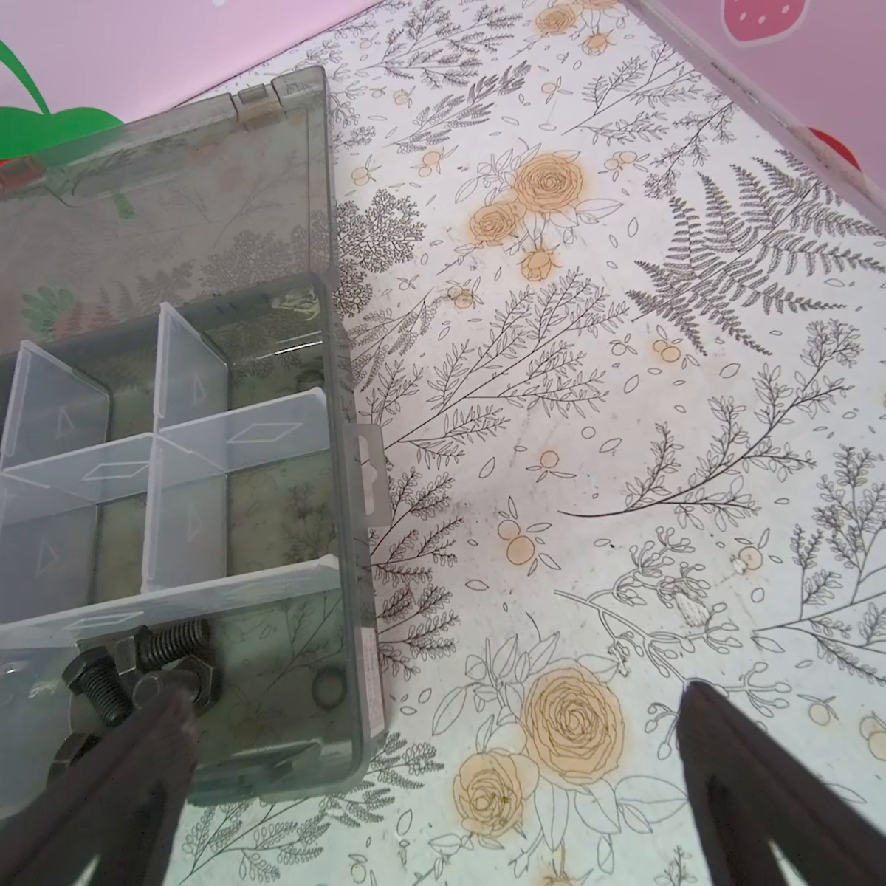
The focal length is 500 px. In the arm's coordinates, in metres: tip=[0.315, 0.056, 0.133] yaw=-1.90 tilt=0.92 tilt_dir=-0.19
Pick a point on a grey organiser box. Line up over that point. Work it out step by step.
Grey organiser box: at (83, 456)
Going straight down, the gripper lands at: (492, 701)
Offset right in the image ~ -0.169 m
Offset up in the image ~ 0.088 m
Image right, in the arm's axes = (cos(yaw), sin(yaw)) = (cos(-1.90), sin(-1.90)) = (-0.323, -0.946)
Image up, in the arm's axes = (-sin(yaw), cos(yaw)) = (0.946, -0.323)
Move = offset right * image right + offset up * image up = -0.169 * (-0.323, -0.946) + 0.088 * (0.946, -0.323) = (0.138, 0.131) m
New position = tip + move = (0.315, 0.056) + (0.138, 0.131) = (0.453, 0.187) m
Length of the move = sqrt(0.138**2 + 0.131**2) = 0.190 m
Lined up before the move (within 0.02 m)? 0.190 >= 0.02, so no
